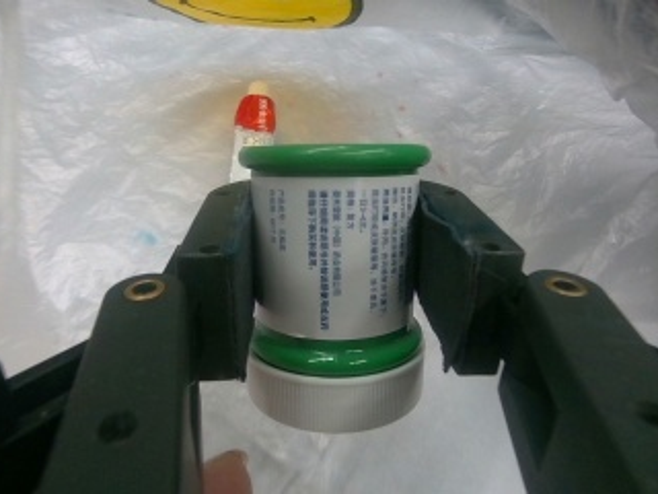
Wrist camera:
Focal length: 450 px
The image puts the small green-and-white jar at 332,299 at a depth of 3.1 in.
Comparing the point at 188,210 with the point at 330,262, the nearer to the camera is the point at 330,262.
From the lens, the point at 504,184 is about 10.2 in away.
